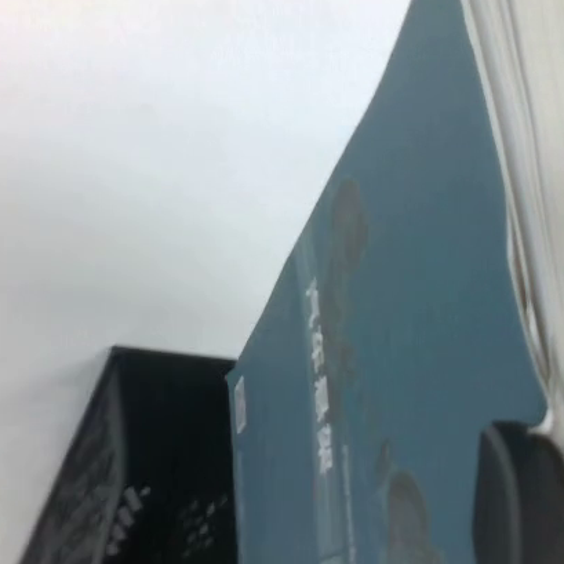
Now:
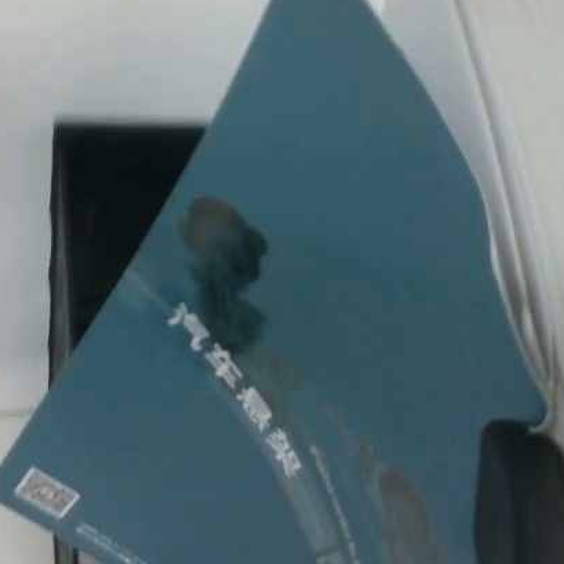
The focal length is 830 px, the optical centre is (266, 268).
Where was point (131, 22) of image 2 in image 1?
[166, 289]
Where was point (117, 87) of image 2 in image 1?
[147, 327]
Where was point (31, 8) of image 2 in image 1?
[114, 278]
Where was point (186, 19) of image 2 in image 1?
[197, 290]
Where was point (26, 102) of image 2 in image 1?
[91, 333]
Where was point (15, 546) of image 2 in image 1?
out of view
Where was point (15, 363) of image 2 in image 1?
[4, 549]
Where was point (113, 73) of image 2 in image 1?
[147, 319]
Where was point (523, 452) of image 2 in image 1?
on the gripper
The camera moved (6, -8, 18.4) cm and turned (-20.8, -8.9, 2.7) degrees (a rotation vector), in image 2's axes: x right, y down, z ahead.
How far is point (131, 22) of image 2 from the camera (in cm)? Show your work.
In image 1: (166, 289)
Lens distortion: small
Without the rotation = (166, 289) rotated by (20.8, 8.9, -2.7) degrees = (288, -21)
Parallax in x = 288 - 131 = 157 px
Pixels from centre = 288 - 266 = 22 px
Depth = (focal length × move right - pixels from centre × move ahead) / parallax = (830 × 6 - 22 × 18.4) / 157 = (4980 - 404.8) / 157 = 4575.2 / 157 = 29.1 cm
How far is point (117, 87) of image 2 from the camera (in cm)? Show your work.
In image 1: (147, 327)
Lens distortion: small
Without the rotation = (147, 327) rotated by (20.8, 8.9, -2.7) degrees = (272, 22)
Parallax in x = 272 - 117 = 155 px
Pixels from centre = 272 - 266 = 6 px
Depth = (focal length × move right - pixels from centre × move ahead) / parallax = (830 × 6 - 6 × 18.4) / 155 = (4980 - 110.4) / 155 = 4869.6 / 155 = 31.4 cm
